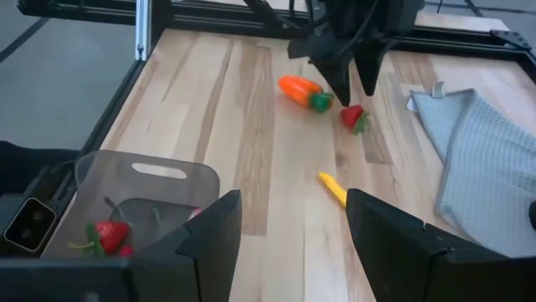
> Drag the strawberry @ <354, 116> horizontally toward the nearest side edge of the frame. Which of its sides is at the front, right or left? Return JSON.
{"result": "right"}
> Suppose two copies of the blue-grey cloth @ <484, 147> slid sideways at the same speed in opposite directions. Which way, left or right, is the one that exits the photo first going? Return JSON.
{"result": "right"}
> Which direction of camera yaw, right or left, would take the strawberry @ <354, 116> farther from the middle of the image? Return JSON.
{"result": "left"}
